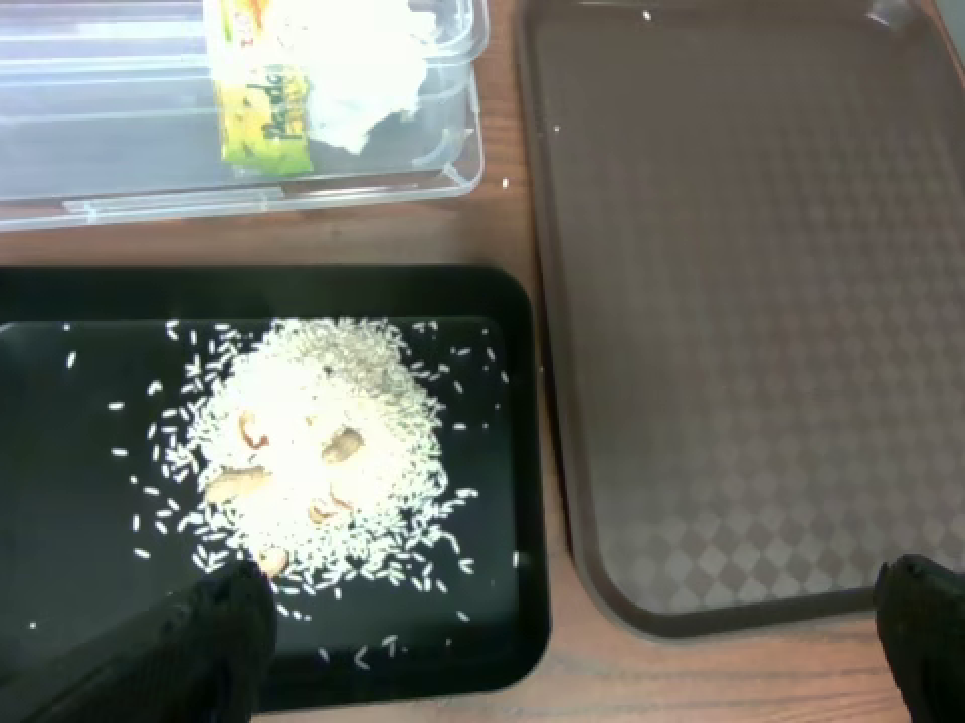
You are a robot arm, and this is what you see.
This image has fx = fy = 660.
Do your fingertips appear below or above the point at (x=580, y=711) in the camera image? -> The fingertips appear above the point at (x=580, y=711) in the camera image.
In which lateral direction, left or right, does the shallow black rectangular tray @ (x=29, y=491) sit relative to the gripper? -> Pretty sure it's left.
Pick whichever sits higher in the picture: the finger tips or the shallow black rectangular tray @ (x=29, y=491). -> In the picture, the shallow black rectangular tray @ (x=29, y=491) appears higher than the finger tips.
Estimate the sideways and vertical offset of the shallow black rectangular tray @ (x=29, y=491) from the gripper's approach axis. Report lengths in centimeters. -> It's 24.0 centimeters left and 10.5 centimeters down.
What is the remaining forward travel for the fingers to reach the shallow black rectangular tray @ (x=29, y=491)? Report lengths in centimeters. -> Around 16.0 centimeters forward.
